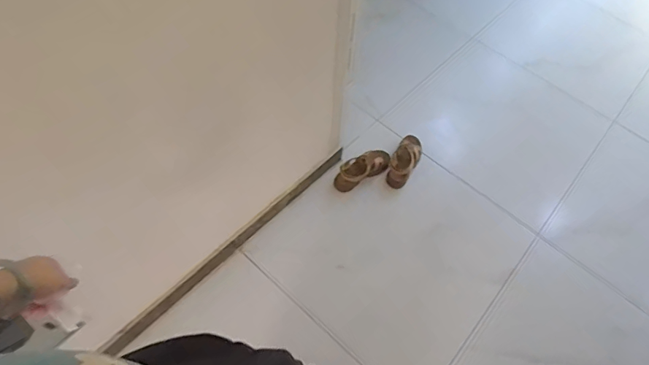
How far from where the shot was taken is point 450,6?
2.512 metres

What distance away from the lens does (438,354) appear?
4.529ft

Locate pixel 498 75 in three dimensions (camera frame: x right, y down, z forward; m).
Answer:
(0.875, -0.538, 2.109)

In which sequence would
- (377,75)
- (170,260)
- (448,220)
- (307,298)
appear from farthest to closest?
(377,75), (448,220), (307,298), (170,260)

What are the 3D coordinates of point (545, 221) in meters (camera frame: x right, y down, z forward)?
(0.878, 0.156, 1.662)

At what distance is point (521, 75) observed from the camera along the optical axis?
6.991 ft

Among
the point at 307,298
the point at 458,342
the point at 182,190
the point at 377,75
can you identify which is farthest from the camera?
the point at 377,75

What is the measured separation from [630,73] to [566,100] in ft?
1.269

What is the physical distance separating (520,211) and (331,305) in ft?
2.828

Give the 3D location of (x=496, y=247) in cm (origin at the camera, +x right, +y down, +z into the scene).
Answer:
(65.6, 24.9, 161.2)

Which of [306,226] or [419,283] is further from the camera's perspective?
[306,226]

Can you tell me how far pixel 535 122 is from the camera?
6.474 feet

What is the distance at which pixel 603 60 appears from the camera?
6.953 feet

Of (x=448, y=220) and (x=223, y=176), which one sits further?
(x=448, y=220)

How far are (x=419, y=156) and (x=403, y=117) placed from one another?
0.295 meters

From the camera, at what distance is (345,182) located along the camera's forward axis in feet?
5.638

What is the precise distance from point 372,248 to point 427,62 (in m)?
1.031

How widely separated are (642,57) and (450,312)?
1712 millimetres

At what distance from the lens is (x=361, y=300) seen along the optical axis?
1.526 m

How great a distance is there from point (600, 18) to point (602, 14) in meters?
0.045

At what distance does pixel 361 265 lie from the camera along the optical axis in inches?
63.34

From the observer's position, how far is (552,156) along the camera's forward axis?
1.856 meters
